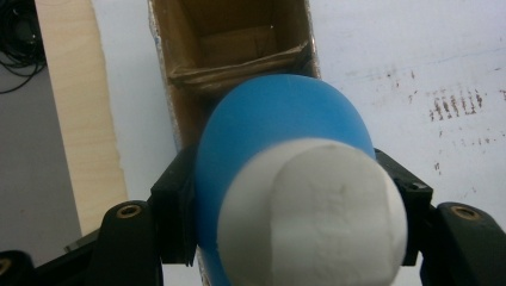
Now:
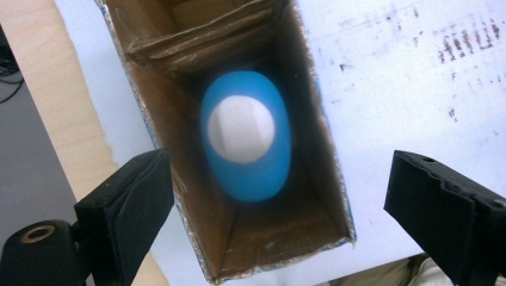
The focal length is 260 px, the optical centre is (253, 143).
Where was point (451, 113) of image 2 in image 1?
[436, 167]
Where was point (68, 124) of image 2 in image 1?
[83, 125]
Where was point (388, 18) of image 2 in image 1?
[388, 75]
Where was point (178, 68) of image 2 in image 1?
[204, 93]
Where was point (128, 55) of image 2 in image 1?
[169, 79]
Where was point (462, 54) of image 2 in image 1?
[449, 115]
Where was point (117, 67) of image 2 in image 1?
[140, 80]
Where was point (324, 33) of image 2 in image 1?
[331, 80]
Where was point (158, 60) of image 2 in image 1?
[189, 84]
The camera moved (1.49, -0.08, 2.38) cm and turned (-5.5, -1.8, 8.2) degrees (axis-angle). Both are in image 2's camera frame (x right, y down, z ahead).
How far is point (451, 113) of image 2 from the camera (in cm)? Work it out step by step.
Same point in image 1: (436, 167)
Lens distortion: small
Corrected for the turn = (436, 167) rotated by (5.5, 1.8, -8.2) degrees = (448, 115)
Disparity in x = 448 − 451 = -3 px, too small to triangulate
Depth by eye ≈ 31.1 cm
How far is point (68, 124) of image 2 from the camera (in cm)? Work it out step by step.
Same point in image 1: (83, 125)
Lens distortion: small
Corrected for the turn = (83, 125) rotated by (5.5, 1.8, -8.2) degrees = (91, 124)
Disparity in x = 91 − 68 = 23 px
Pixels from centre = 91 − 253 = -162 px
Depth = (focal length × move right − pixels from centre × move ahead) / disparity = (260 × 1.49 − (-162) × 2.38) / 23 = (387.4 − (-385.56)) / 23 = 772.96 / 23 = 33.6 cm
